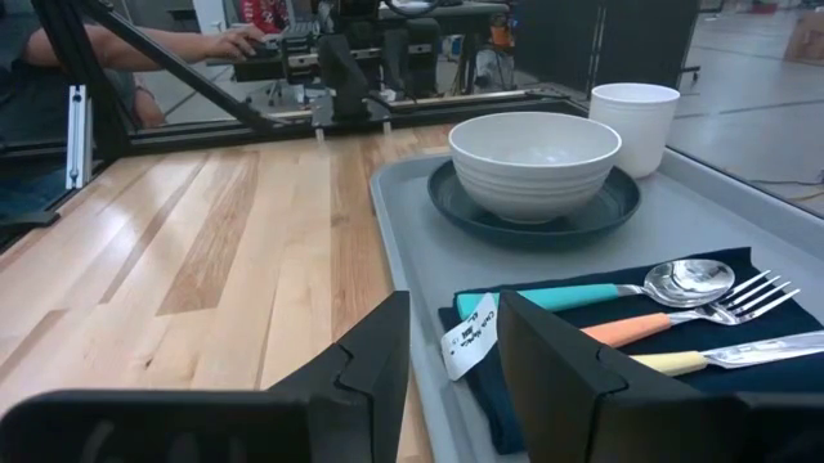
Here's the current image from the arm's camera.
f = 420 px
The yellow-handled knife at pixel [760, 350], left of the hand or right of it?
A) left
B) right
Answer: B
how far left-right is the orange-handled fork at pixel [739, 299] relative to the hand
A) left 21.0 cm
B) right 21.0 cm
Answer: B
Fingertips: closer than 20 cm to the teal-handled spoon at pixel [690, 279]?
A) No
B) Yes
Answer: A
How far must the jaws travel forward to reach the level of the yellow-handled knife at pixel [760, 350]?
A) 11.1 cm
B) 4.7 cm
C) 7.2 cm
Answer: A
How far past the fingertips, in the pointing direction, is the orange-handled fork at pixel [739, 299]?
A) 3.4 cm
B) 15.3 cm
C) 9.2 cm
D) 5.6 cm
Answer: B
